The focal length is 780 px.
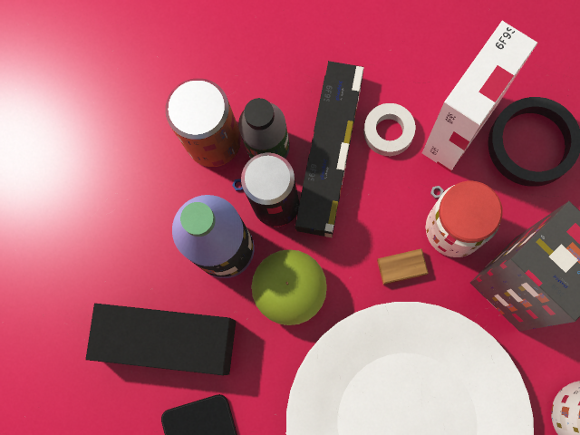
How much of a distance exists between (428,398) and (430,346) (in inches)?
2.19

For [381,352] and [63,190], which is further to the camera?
[63,190]

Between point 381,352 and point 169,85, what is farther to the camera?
point 169,85

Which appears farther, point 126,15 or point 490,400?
point 126,15

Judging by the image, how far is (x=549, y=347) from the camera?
851 millimetres

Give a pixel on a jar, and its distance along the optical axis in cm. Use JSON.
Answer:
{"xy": [464, 218], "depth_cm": 77.4}

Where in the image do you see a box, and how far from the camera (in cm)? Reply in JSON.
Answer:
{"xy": [329, 149], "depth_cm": 86.7}

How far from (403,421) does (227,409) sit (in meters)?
0.19

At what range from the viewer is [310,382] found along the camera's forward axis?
2.753ft

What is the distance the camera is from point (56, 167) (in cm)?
91.7

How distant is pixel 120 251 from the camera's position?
895mm

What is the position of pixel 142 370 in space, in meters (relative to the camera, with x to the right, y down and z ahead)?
(-0.165, 0.171, 0.868)

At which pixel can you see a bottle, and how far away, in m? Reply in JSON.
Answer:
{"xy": [213, 236], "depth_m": 0.727}

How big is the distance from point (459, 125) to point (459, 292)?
8.29 inches

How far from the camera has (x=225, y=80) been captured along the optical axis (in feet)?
3.04

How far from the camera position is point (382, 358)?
854 millimetres

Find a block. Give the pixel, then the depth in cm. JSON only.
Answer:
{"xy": [402, 266], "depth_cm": 85.8}

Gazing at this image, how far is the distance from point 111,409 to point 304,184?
329 millimetres

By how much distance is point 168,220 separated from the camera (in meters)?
0.90

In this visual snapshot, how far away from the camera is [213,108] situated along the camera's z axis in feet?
2.60

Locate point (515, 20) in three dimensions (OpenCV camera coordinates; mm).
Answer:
(268, -235, 923)
